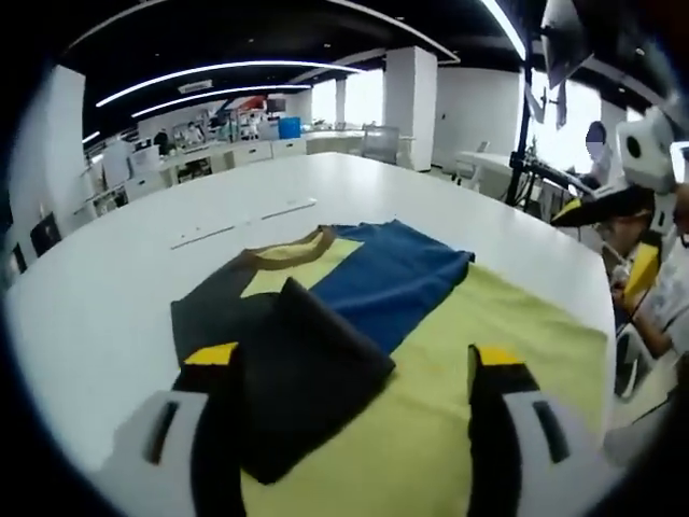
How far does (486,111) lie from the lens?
317.5 centimetres

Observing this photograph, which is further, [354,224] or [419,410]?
[354,224]

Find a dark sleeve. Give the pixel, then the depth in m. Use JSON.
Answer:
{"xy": [307, 372], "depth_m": 0.146}

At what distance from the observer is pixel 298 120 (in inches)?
85.97

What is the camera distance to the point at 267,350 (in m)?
0.16

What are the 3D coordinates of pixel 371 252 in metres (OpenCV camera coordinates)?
(0.023, -0.001, 0.284)

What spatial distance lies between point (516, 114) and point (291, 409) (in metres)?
4.83

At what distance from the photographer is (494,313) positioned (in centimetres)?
19.7

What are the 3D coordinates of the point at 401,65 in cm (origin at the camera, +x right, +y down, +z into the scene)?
(88.9, -351.0, 307.3)

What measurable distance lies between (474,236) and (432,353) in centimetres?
25.0

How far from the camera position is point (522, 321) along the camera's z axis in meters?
0.18

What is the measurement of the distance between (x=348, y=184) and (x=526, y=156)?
61.1cm

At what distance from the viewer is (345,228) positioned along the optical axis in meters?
0.34

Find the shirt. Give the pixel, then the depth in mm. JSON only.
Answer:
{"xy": [431, 355], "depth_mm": 163}

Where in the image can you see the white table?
(129, 280)

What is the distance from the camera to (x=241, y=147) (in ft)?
6.10

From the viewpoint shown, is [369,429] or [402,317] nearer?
[369,429]

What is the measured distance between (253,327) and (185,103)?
275.53 inches

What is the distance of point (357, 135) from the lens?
2785 mm
